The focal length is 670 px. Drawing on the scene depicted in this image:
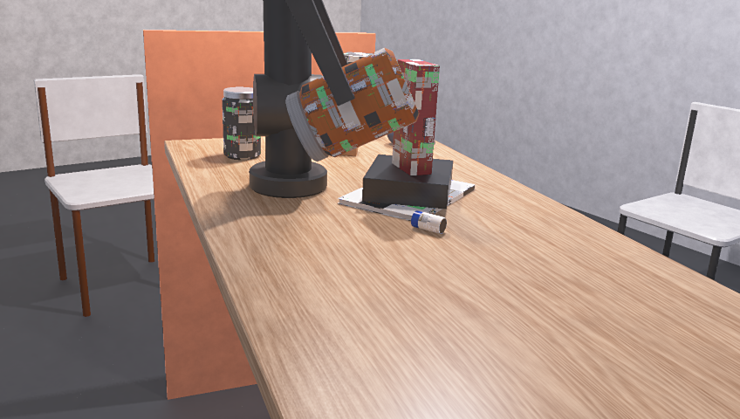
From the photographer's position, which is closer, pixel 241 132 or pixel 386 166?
pixel 386 166

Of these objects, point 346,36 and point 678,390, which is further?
point 346,36

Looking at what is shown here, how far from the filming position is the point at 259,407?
2.080 m

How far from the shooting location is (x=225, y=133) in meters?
1.380

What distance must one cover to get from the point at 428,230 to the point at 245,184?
382 mm

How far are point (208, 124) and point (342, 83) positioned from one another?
133.9 centimetres

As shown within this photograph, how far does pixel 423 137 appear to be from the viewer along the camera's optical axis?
1128 mm

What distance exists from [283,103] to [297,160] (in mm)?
106

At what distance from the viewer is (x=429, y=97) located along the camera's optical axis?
1.108 metres

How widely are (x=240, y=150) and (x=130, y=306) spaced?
60.72 inches

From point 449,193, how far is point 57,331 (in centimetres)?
186.8

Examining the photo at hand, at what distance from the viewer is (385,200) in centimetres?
112.7

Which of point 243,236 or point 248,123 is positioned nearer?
point 243,236

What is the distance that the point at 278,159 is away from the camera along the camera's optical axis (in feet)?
3.843

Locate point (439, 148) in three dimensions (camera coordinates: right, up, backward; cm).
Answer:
(16.2, 14.1, -155.9)

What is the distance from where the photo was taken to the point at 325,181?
1.205 meters

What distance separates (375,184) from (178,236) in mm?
1003

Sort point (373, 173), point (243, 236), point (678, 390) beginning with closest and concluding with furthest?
point (678, 390) < point (243, 236) < point (373, 173)

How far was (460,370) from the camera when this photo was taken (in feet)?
2.196

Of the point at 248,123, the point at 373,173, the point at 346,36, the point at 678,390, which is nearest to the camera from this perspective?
the point at 678,390

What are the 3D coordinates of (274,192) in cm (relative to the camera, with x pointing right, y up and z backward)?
(-16.6, 3.0, -116.0)

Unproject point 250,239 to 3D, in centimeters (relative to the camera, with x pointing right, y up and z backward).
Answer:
(-17.5, -4.4, -97.6)

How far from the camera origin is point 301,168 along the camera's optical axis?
1.184 metres
